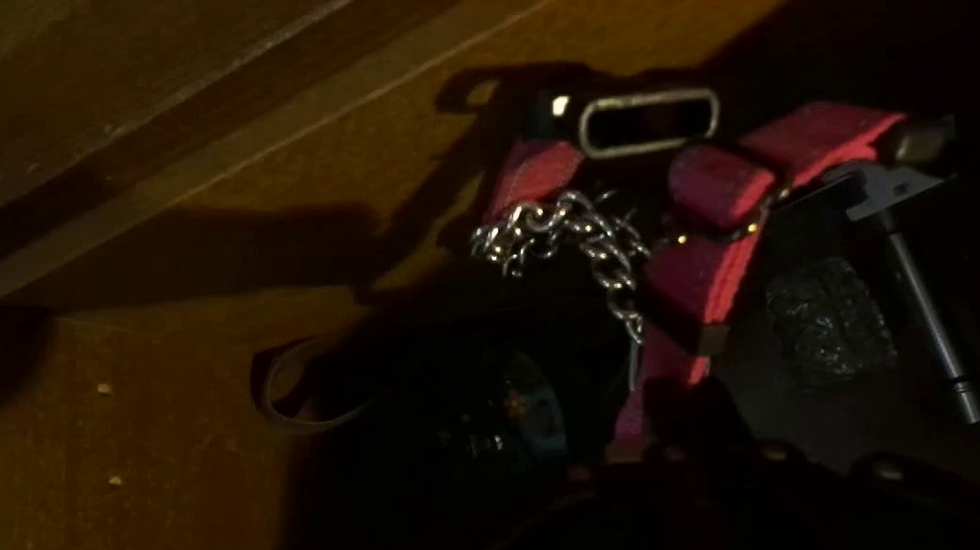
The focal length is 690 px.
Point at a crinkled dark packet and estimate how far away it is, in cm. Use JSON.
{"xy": [827, 324], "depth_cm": 44.0}
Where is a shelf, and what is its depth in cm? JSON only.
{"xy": [396, 121], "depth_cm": 18.5}
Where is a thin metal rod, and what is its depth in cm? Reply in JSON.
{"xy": [931, 310], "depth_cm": 40.7}
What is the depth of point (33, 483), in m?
0.204
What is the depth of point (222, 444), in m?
0.276
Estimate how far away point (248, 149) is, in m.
0.183
